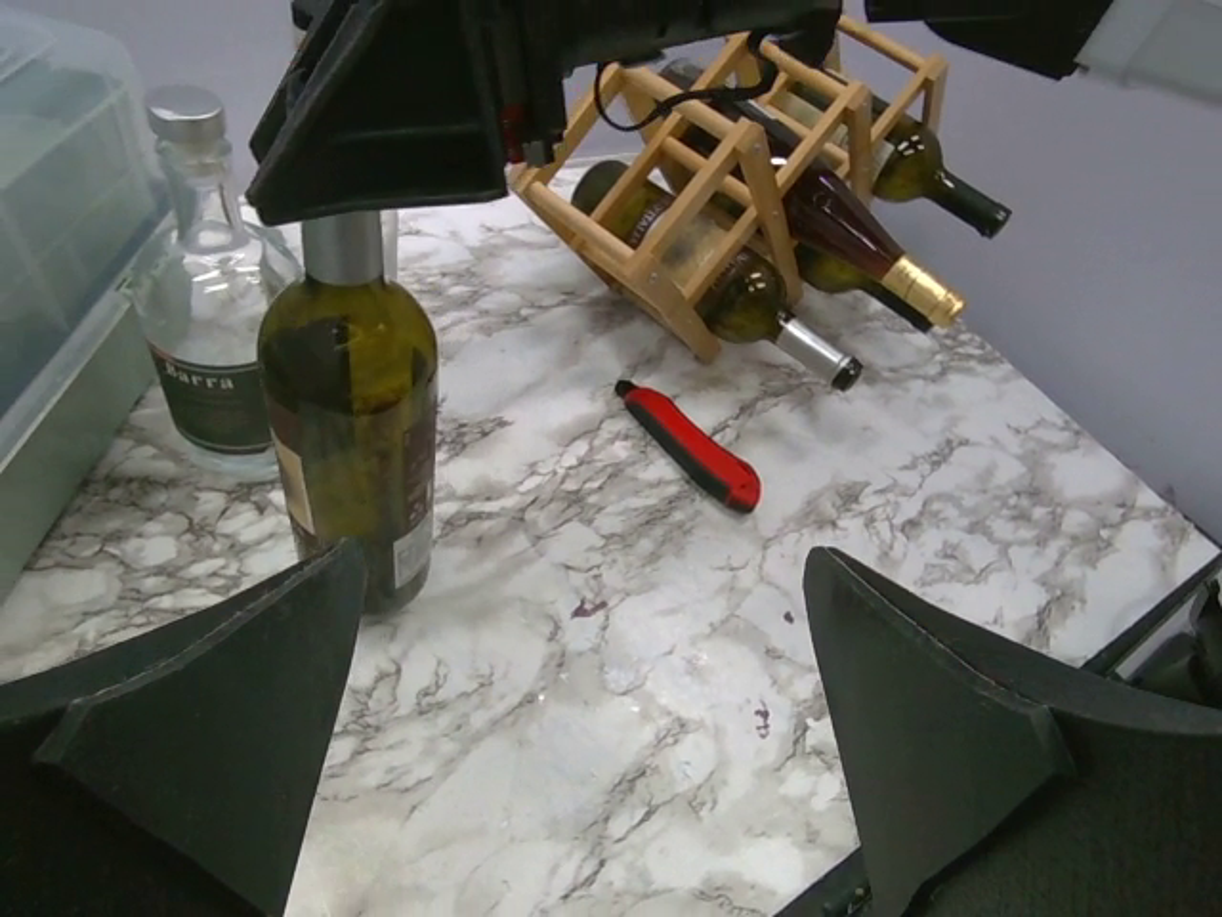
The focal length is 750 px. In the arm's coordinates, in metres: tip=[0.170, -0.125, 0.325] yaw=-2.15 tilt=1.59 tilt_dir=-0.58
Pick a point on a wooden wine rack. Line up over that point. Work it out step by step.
Wooden wine rack: at (634, 272)
Spot straight below the gripper: (468, 897)
Offset right in the picture ≈ 0.053 m
Offset up in the picture ≈ 0.325 m
Picture right, in the arm's axes = (cos(yaw), sin(yaw)) = (cos(-2.15), sin(-2.15)) = (-0.547, -0.837)
Picture up, in the arm's axes = (-sin(yaw), cos(yaw)) = (0.837, -0.547)
Move = offset right × picture right + offset up × picture up = 0.053 × (-0.547, -0.837) + 0.325 × (0.837, -0.547) = (0.243, -0.222) m
Target = tip + move = (0.170, -0.125) + (0.243, -0.222) = (0.413, -0.347) m
Length of the move = √(0.243² + (-0.222)²) = 0.329 m
Lined up already (within 0.02 m)? 0.329 ≥ 0.02, so no
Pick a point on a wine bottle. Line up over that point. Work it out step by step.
Wine bottle: at (346, 335)
Spot straight below the gripper: (468, 897)
Offset right in the picture ≈ -0.082 m
Offset up in the picture ≈ 0.145 m
Picture right, in the arm's axes = (cos(yaw), sin(yaw)) = (cos(-2.15), sin(-2.15)) = (-0.547, -0.837)
Picture up, in the arm's axes = (-sin(yaw), cos(yaw)) = (0.837, -0.547)
Move = offset right × picture right + offset up × picture up = -0.082 × (-0.547, -0.837) + 0.145 × (0.837, -0.547) = (0.166, -0.011) m
Target = tip + move = (0.170, -0.125) + (0.166, -0.011) = (0.336, -0.136) m
Length of the move = √(0.166² + (-0.011)²) = 0.166 m
Lined up already (within 0.02 m)? 0.166 ≥ 0.02, so no
